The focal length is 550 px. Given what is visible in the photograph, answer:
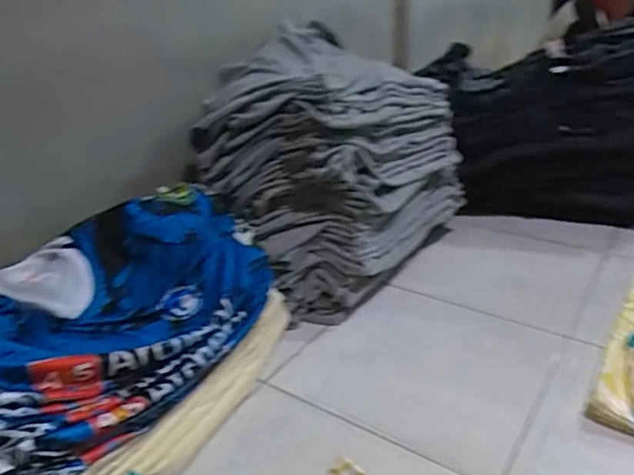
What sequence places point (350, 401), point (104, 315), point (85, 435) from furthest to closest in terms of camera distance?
1. point (350, 401)
2. point (104, 315)
3. point (85, 435)

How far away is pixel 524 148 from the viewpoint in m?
1.256

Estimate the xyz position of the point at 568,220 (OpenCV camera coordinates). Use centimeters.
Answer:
(61.2, -4.2, 133.0)

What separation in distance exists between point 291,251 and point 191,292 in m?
0.225

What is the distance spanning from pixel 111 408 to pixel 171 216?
0.318 meters

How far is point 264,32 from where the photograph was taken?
100.5 centimetres

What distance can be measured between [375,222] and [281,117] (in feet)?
0.878

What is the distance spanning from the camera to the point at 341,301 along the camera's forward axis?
40.46 inches

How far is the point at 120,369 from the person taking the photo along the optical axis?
67.6 cm

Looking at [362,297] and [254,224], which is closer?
[254,224]

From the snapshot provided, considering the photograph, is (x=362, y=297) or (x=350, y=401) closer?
(x=350, y=401)

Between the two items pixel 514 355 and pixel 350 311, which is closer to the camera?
pixel 514 355

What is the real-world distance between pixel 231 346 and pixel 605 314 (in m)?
0.716

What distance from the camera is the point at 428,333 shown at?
3.238 ft

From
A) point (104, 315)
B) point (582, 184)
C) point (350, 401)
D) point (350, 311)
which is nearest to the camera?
point (104, 315)

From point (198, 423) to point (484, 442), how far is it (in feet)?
1.331

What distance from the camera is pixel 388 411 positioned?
852mm

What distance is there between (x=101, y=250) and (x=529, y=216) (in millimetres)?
996

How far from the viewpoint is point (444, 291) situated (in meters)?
1.173

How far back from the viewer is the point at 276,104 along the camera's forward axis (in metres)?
0.882

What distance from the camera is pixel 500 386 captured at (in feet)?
2.862

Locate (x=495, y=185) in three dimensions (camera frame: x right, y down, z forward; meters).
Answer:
(0.428, -0.124, 1.307)

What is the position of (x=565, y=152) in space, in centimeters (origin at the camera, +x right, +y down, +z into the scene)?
(56.5, -19.4, 124.3)
